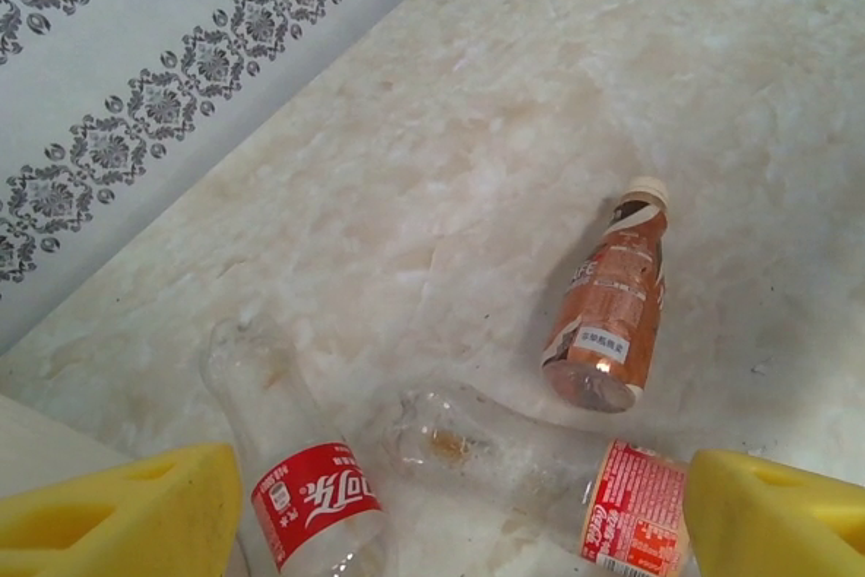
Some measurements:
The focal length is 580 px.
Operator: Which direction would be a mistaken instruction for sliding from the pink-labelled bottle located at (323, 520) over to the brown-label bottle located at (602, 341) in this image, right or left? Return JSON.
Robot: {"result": "left"}
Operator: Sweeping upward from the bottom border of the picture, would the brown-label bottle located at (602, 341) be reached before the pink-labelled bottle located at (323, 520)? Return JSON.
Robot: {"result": "no"}
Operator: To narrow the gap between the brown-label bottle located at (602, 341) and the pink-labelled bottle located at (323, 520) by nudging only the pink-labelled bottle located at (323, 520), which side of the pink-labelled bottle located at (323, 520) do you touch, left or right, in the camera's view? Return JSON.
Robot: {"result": "left"}
